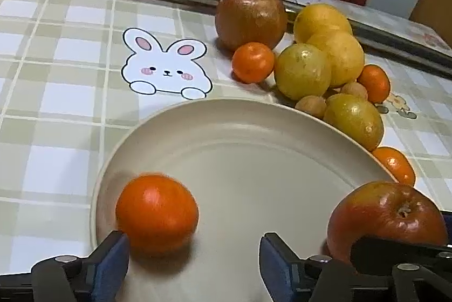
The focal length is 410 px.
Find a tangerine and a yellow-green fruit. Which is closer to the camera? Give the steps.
Tangerine: pixel (156, 209), depth ≈ 17.4 cm
Yellow-green fruit: pixel (302, 68), depth ≈ 30.2 cm
Comparison: 17.4 < 30.2
Closer: tangerine
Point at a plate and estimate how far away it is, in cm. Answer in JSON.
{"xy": [260, 168], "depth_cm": 24.9}
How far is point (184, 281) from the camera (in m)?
0.185
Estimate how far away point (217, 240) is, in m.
0.208
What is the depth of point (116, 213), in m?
0.179
